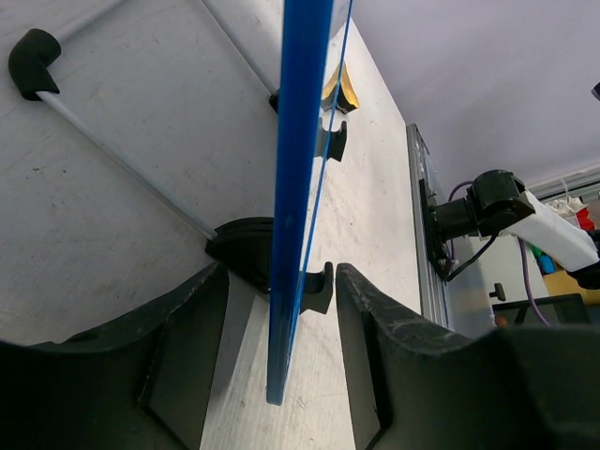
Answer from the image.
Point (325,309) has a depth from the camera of 19.7 centimeters.
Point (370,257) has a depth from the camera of 35.2 centimeters.
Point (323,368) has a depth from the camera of 22.4 centimeters.
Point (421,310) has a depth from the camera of 45.8 centimeters.
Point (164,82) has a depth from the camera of 18.5 centimeters.
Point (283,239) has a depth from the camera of 7.0 centimeters.
